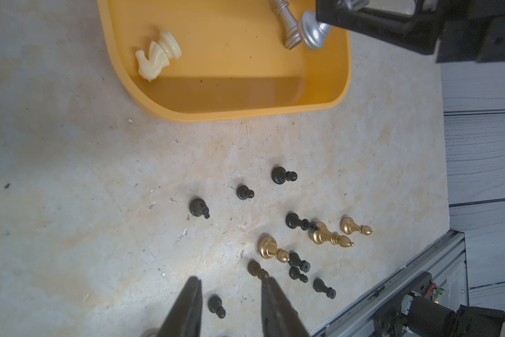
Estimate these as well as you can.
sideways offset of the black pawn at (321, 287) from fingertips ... Right: 13 cm
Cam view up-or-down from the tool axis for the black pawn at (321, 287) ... Down
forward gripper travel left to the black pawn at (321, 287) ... 13 cm
